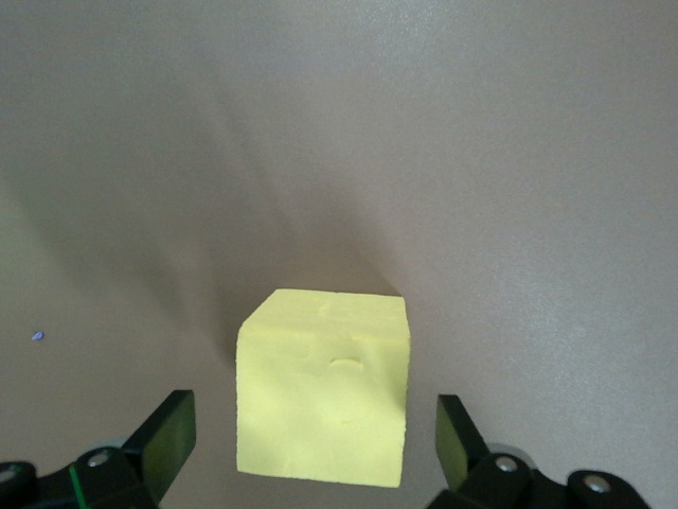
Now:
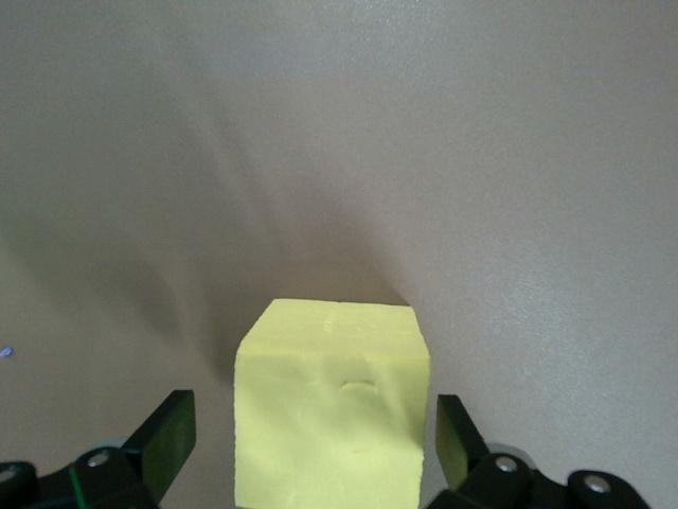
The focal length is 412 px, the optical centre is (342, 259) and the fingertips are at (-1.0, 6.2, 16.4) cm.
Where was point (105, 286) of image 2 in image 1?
[124, 277]
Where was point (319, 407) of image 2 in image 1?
[311, 381]
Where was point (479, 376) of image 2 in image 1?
[466, 363]
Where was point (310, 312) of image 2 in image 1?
[308, 300]
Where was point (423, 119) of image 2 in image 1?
[412, 124]
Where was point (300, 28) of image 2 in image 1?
[300, 43]
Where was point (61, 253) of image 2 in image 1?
[86, 246]
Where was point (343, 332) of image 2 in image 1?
[336, 316]
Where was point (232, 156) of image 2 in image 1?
[240, 158]
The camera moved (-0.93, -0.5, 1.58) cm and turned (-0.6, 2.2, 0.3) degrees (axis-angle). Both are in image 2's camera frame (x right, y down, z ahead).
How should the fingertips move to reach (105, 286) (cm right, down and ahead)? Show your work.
Match in image 1: (124, 277)
Lens distortion: small
With the camera's turn undone = (124, 277) rotated by (0.6, -2.2, -0.3) degrees = (104, 274)
Parallax in y = 274 − 286 = -12 px
Pixels from centre = 274 − 259 = 15 px
Depth = (focal length × move down − pixels from centre × move ahead) / parallax = (412 × (-0.5) − 15 × 1.58) / (-12) = (-206 − 23.7) / (-12) = -229.7 / (-12) = 19.1 cm
Right of the camera = (x − centre x) × depth / focal length = (105 − 342) × 19.1 / 412 = -11.0 cm
Down from the camera = (y − centre y) × depth / focal length = (286 − 259) × 19.1 / 412 = 1.3 cm
From the fingertips = (right, down, depth) − fingertips = (-11.0, 1.3, 19.1) − (-1.0, 6.2, 16.4) = (-10.0, -4.9, 2.7) cm
If I closed now, would that point be between the fingertips? no
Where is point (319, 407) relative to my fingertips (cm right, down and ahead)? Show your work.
Match in image 1: (311, 381)
Lens distortion: small
With the camera's turn undone = (311, 381) rotated by (0.6, -2.2, -0.3) degrees = (296, 377)
Parallax in y = 377 − 407 = -30 px
Pixels from centre = 377 − 259 = 118 px
Depth = (focal length × move down − pixels from centre × move ahead) / parallax = (412 × (-0.5) − 118 × 1.58) / (-30) = (-206 − 186.44) / (-30) = -392.44 / (-30) = 13.1 cm
Right of the camera = (x − centre x) × depth / focal length = (319 − 342) × 13.1 / 412 = -0.7 cm
Down from the camera = (y − centre y) × depth / focal length = (407 − 259) × 13.1 / 412 = 4.7 cm
From the fingertips = (right, down, depth) − fingertips = (-0.7, 4.7, 13.1) − (-1.0, 6.2, 16.4) = (0.3, -1.5, -3.3) cm
If I closed now, would that point be between the fingertips? maybe
